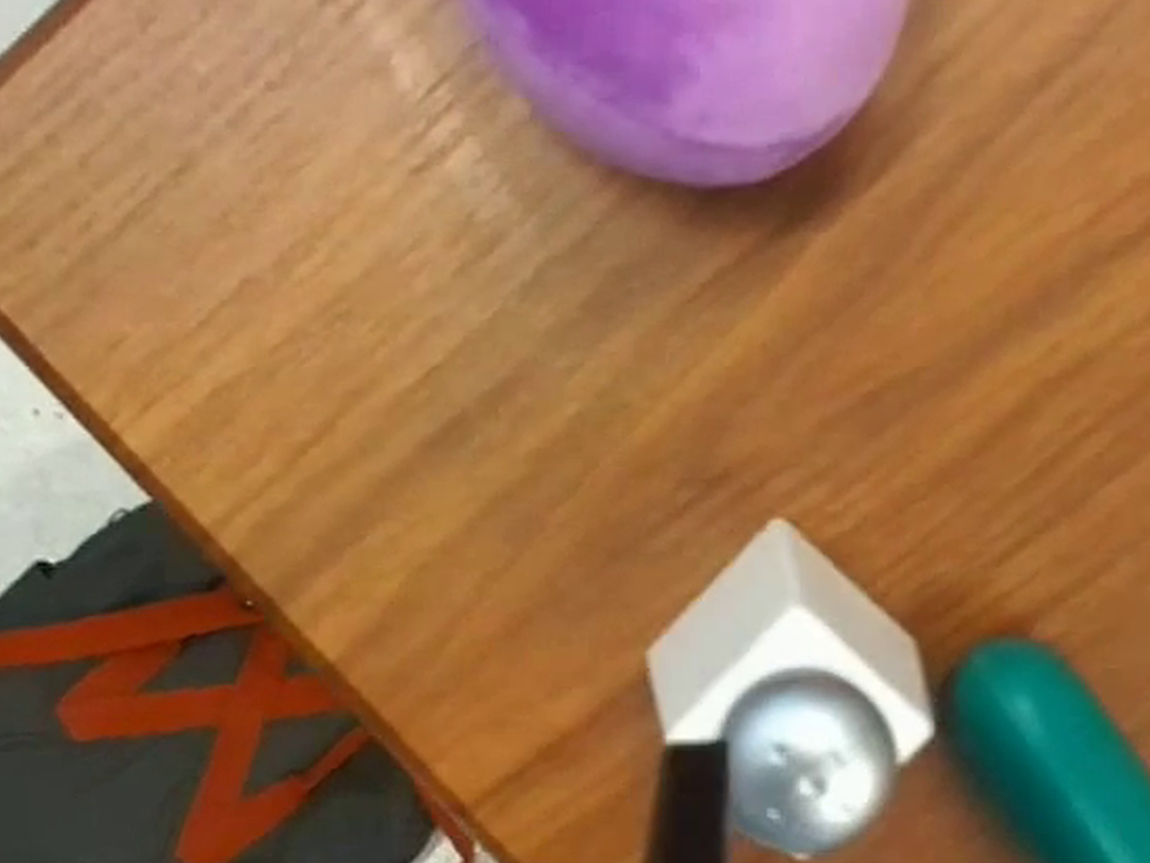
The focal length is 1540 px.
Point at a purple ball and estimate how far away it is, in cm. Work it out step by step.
Pixel: (683, 15)
Opposite edges: (489, 41), (895, 41)
Span in the image = 895 - 489 = 406 px
Real span ≈ 5.6 cm
Distance from the camera = focal length × real span / span in the image = 1540 × 5.6 / 406 = 21.2 cm
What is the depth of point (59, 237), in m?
0.256
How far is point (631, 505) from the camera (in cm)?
27.0
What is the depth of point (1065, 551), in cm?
27.4
